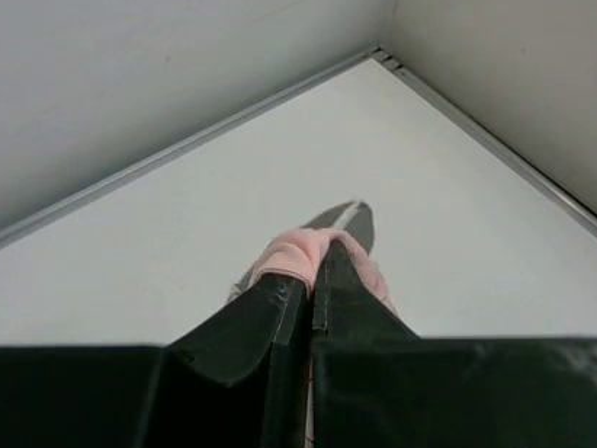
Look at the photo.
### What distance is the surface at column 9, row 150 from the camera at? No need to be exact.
29 inches

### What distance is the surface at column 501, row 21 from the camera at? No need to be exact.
36 inches

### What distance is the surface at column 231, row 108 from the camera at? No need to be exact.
38 inches

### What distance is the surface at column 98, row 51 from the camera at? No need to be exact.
28 inches

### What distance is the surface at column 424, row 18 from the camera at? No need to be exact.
41 inches

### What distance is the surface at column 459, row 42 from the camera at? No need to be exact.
39 inches

